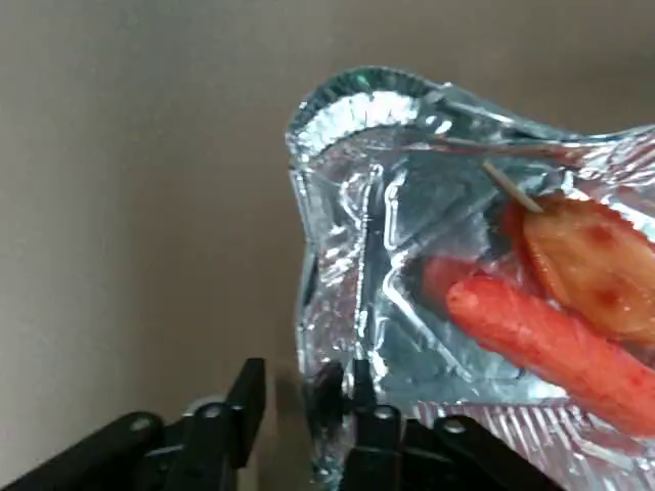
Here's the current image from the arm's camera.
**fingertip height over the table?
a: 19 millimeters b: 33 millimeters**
a

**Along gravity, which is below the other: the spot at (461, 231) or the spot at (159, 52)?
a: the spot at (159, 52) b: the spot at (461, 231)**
a

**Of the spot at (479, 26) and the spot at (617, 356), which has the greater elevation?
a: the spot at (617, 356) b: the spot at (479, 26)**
a

